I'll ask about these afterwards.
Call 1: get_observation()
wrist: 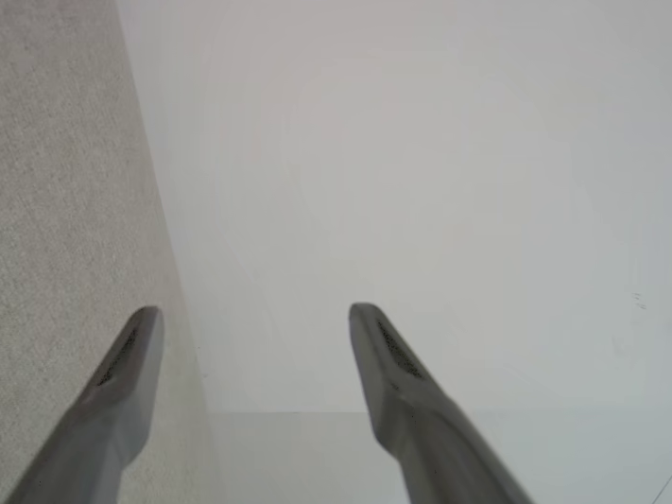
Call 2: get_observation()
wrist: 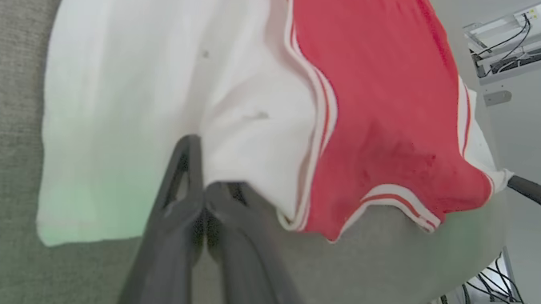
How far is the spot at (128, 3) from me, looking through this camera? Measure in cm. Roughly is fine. I'd estimate 14 centimeters.
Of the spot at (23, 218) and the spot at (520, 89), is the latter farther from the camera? Yes
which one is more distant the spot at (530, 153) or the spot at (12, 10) I think the spot at (530, 153).
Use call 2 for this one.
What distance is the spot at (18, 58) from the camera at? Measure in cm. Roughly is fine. The camera is 12 centimeters from the spot at (18, 58).
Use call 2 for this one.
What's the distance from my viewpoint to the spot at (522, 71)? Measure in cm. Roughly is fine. Looks like 154 centimeters.
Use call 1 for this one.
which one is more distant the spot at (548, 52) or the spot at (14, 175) The spot at (548, 52), by depth.
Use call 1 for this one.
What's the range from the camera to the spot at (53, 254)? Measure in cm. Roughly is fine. 21 centimeters or so.
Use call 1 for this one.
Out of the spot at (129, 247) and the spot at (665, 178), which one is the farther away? It's the spot at (665, 178).
